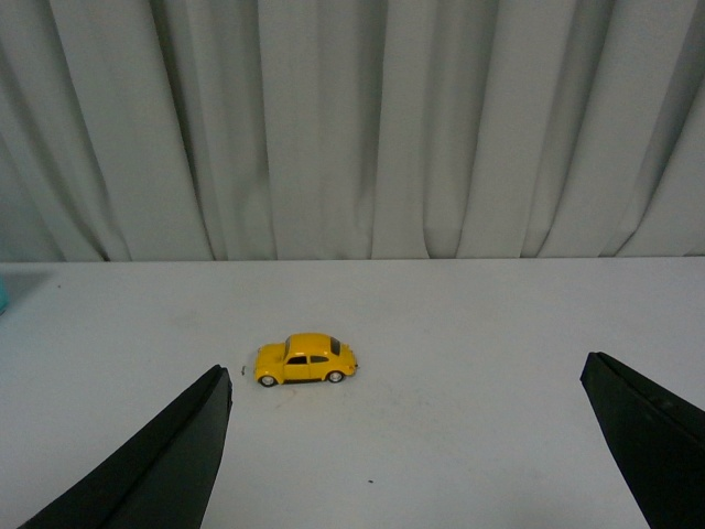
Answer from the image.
For the fingertips to be even with the toy seen at x=310, y=357, the arm must advance 9.1 in.
From the hand's current position, the toy seen at x=310, y=357 is to the left.
